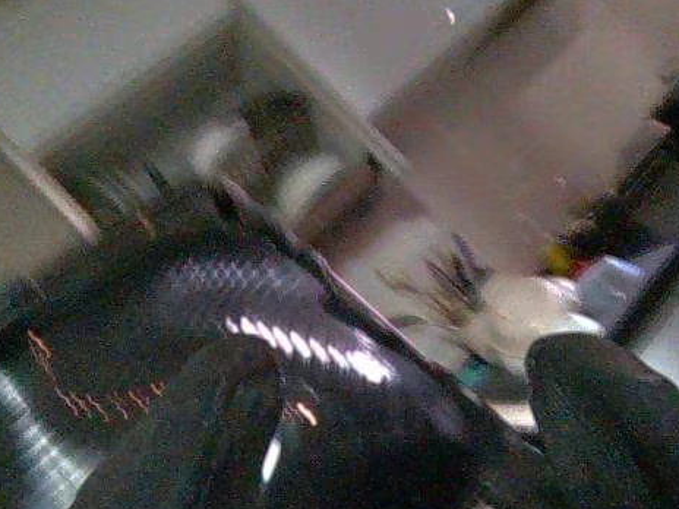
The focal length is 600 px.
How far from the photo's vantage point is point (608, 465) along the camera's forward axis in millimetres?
72

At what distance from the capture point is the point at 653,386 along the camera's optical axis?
0.074 metres

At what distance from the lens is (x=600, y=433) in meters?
0.074

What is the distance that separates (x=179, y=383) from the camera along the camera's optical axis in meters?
0.082

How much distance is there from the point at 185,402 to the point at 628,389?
2.25 inches

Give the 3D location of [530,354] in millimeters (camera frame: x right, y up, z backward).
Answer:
(34, -18, -105)

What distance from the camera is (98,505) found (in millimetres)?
62

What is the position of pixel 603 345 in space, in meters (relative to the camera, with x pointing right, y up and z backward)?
(0.041, -0.014, -0.090)

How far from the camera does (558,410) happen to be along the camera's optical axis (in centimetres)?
8.9

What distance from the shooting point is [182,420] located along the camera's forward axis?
0.236ft

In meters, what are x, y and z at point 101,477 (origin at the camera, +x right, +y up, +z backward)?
(-0.027, -0.025, -0.067)

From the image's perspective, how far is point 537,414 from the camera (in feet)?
0.323

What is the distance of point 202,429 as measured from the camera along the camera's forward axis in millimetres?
70
